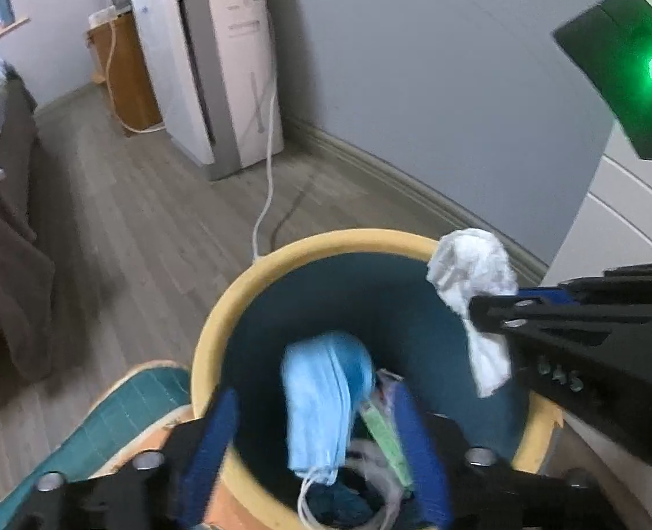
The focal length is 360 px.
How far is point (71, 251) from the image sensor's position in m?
0.74

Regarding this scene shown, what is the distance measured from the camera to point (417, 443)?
84 mm

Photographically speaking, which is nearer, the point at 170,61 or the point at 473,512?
the point at 473,512

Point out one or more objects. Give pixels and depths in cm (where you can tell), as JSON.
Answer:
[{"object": "crumpled white tissue", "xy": [475, 273], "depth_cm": 16.3}, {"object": "light blue face mask", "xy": [322, 406]}, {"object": "white appliance", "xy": [224, 71], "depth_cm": 71.9}]

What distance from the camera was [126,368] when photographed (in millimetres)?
516

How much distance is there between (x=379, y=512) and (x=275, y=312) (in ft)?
0.80

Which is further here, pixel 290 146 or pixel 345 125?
pixel 290 146

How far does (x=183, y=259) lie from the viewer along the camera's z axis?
68.9 centimetres

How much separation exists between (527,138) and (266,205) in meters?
0.56

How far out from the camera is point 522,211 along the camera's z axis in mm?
534

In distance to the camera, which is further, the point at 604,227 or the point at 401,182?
the point at 401,182

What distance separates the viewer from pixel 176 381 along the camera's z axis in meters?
0.27

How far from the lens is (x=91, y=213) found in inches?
33.51

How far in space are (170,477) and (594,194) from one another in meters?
0.39

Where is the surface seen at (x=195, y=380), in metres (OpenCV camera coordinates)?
(-0.086, 0.074, 0.211)

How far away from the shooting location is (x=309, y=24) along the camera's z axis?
685 millimetres

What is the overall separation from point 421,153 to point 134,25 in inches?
44.54

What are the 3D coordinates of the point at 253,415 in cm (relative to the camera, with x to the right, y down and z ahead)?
(-5.8, 12.0, 26.2)
